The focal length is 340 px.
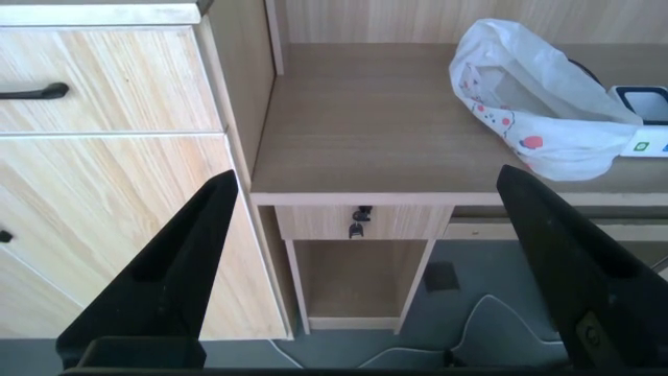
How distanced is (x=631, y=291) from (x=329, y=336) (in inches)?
40.03

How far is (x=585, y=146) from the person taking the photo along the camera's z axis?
1.560 ft

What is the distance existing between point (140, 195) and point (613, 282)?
1.743 feet

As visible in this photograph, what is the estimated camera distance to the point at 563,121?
46.4cm

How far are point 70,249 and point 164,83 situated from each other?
1.356 feet

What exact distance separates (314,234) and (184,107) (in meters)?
0.297

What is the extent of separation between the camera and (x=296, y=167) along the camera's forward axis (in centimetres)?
52.3

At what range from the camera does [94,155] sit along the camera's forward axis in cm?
42.6

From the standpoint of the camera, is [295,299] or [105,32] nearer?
[105,32]

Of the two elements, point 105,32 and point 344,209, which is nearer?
point 105,32

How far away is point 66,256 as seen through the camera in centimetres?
60.1

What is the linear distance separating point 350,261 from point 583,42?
0.798 m

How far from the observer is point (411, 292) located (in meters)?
0.804

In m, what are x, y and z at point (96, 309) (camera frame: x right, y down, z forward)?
(-0.051, 0.024, 0.073)

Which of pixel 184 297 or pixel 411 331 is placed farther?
pixel 411 331

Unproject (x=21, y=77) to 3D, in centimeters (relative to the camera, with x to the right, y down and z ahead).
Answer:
(-32.3, -12.5, 34.9)

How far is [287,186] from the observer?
19.66 inches

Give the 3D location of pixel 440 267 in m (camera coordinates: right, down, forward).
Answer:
(0.352, 0.231, 1.134)

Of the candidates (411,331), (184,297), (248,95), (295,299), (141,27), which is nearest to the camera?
(184,297)

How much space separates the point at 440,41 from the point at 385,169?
41.9 centimetres

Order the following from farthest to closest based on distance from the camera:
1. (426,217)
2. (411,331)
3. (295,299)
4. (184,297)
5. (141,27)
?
(411,331)
(295,299)
(426,217)
(141,27)
(184,297)

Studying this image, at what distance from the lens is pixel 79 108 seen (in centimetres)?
37.7

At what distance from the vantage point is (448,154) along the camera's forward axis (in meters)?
0.545
